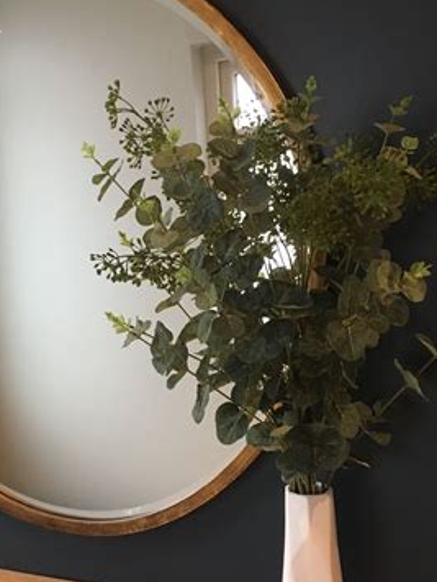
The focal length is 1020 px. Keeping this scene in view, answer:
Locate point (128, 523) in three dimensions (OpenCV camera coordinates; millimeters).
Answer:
(-129, 333, 1448)

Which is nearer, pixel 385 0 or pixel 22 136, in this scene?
pixel 385 0

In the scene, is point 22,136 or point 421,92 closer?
point 421,92

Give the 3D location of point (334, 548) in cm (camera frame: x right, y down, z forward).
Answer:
(14, 31, 124)

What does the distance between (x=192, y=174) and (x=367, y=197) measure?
0.67 ft

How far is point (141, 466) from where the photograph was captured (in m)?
1.43

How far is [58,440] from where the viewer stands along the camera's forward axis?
1498 millimetres

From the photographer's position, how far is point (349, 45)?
1.27 m

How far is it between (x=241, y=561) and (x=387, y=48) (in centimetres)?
70

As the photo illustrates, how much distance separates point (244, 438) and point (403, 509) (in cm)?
22

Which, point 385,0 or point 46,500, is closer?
point 385,0

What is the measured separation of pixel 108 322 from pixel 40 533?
14.6 inches

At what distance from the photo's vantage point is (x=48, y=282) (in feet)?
4.88

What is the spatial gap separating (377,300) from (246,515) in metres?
0.40

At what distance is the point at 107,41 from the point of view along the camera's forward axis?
1411 millimetres

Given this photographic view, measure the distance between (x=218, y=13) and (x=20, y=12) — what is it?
0.33 m

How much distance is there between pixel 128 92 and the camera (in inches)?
55.0

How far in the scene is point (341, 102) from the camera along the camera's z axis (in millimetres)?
1281

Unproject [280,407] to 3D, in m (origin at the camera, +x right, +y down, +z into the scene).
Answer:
(0.07, 0.14, 1.24)

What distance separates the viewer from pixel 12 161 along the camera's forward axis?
4.93ft

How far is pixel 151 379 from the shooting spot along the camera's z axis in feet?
4.63
